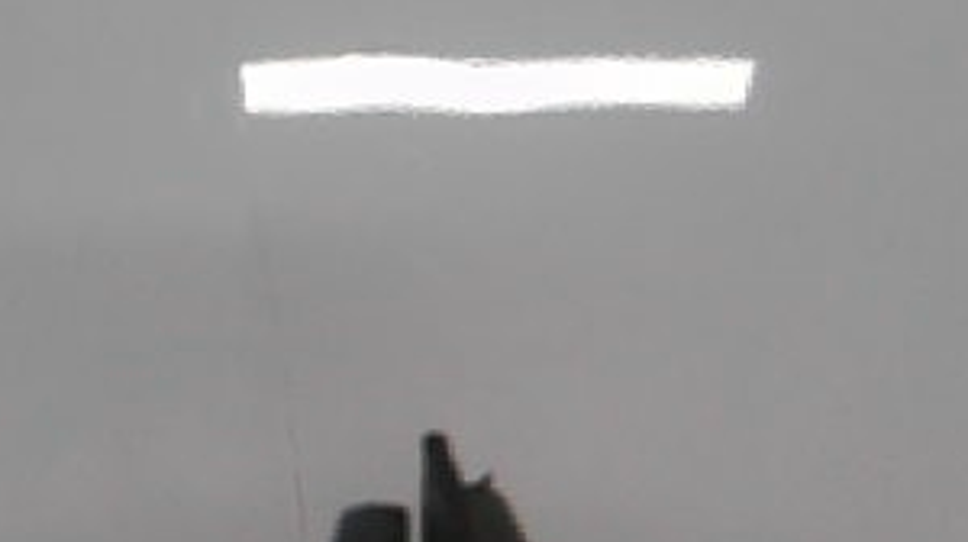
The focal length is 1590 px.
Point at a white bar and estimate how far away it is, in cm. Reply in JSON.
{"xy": [324, 85], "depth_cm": 34.2}
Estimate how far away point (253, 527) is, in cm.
34.2
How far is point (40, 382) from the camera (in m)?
0.340
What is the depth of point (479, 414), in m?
0.343
